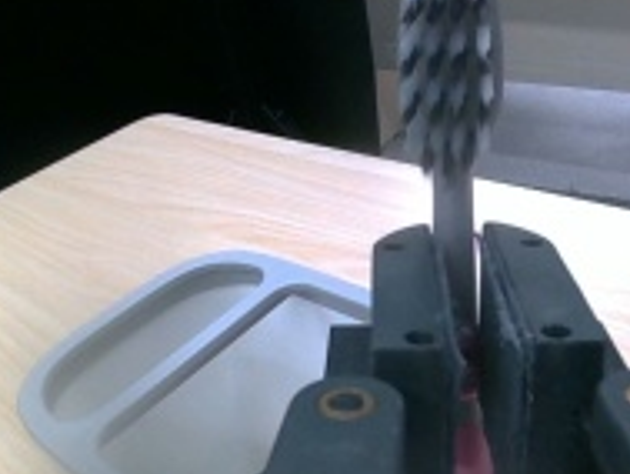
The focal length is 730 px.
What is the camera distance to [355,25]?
1.40 m

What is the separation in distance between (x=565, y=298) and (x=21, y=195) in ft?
1.91

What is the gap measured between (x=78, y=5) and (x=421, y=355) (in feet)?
5.03

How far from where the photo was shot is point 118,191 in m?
0.56

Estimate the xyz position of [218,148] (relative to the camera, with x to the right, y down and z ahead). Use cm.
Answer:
(-7.5, -7.0, 58.8)

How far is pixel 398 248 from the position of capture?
4.12 inches

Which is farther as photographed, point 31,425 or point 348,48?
point 348,48

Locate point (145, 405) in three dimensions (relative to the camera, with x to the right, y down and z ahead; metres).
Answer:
(-0.040, 0.040, 0.179)

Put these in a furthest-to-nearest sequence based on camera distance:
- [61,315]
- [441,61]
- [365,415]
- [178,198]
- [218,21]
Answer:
[218,21] > [178,198] > [61,315] > [441,61] > [365,415]

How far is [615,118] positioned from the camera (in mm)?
1627

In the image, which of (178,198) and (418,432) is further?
(178,198)

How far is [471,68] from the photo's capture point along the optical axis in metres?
0.09

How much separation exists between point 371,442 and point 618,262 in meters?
0.32

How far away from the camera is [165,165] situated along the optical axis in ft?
1.93

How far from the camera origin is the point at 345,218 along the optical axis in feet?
1.48

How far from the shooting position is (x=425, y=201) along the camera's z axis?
444 millimetres

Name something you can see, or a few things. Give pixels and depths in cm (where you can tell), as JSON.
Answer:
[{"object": "holder", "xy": [161, 358]}, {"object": "toothbrush", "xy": [451, 58], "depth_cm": 9.0}]

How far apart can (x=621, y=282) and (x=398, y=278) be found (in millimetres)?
283
